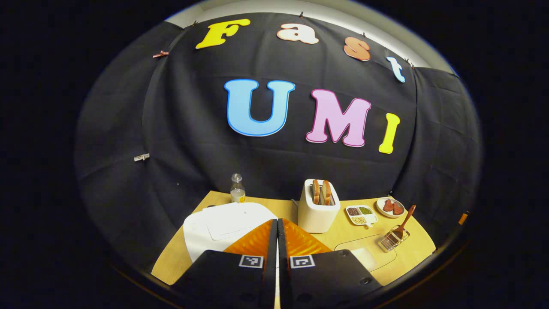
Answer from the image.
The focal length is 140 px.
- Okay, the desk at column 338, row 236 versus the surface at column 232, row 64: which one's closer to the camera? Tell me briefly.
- Going with the desk at column 338, row 236.
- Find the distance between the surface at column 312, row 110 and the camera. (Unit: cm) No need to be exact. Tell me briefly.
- Close to 59cm.
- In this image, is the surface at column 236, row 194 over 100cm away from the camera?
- no
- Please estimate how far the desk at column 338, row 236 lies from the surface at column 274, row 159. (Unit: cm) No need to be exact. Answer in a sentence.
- The distance is about 49cm.
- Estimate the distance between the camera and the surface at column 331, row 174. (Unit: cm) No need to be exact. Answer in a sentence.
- I'd say 67cm.
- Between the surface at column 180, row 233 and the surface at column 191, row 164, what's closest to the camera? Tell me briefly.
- The surface at column 180, row 233, it seems.
